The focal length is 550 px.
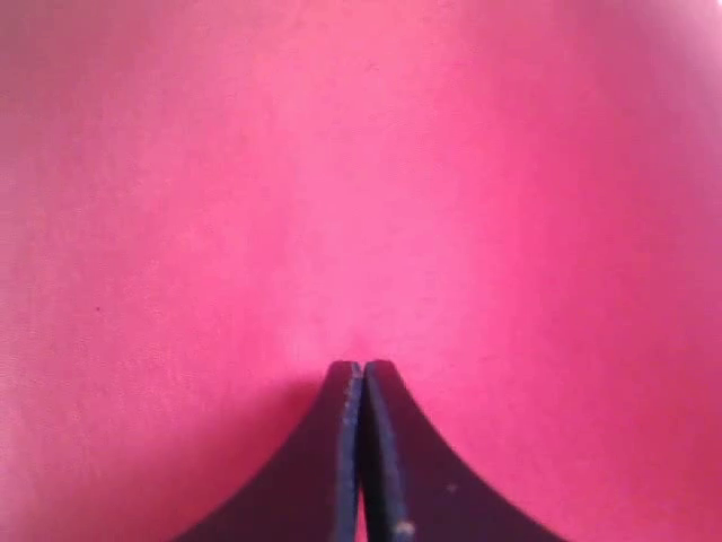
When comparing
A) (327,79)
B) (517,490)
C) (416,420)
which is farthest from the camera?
(327,79)

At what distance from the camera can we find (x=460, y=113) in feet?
0.458

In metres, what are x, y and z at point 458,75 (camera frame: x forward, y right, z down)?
(0.142, 0.025, -0.044)

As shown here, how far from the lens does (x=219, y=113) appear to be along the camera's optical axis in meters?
0.136

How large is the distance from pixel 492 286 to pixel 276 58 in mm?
77

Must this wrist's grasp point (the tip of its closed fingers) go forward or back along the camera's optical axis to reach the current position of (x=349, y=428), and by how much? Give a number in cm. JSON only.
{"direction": "back", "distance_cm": 3.1}

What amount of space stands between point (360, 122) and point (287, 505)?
0.309 ft

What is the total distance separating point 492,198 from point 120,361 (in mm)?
93

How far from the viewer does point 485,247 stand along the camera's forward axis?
13.2 centimetres

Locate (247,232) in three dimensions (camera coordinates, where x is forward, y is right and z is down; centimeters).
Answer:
(13.0, -2.6, -0.4)

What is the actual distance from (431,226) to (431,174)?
13 mm

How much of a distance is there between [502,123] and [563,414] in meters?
0.070

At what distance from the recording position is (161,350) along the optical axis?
0.404 feet

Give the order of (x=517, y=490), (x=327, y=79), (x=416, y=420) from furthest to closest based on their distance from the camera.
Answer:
(x=327, y=79), (x=517, y=490), (x=416, y=420)

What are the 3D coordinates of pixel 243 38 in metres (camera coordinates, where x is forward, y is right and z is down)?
(0.141, -0.029, -0.053)

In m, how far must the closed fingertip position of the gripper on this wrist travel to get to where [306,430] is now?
0.034

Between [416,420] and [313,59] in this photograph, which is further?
[313,59]

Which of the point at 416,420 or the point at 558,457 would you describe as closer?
the point at 416,420

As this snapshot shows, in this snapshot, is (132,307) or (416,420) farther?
(132,307)

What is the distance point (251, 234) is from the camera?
130 mm

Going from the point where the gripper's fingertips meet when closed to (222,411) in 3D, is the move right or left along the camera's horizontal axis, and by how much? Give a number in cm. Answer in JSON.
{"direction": "left", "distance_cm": 3.1}

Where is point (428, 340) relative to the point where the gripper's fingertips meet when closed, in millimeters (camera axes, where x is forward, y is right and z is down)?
(6, 14, -13)

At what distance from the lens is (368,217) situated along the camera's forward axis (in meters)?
0.132

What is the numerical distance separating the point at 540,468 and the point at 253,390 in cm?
6.5

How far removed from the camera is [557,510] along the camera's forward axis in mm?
119

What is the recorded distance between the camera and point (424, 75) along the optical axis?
141mm

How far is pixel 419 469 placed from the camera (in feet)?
0.252
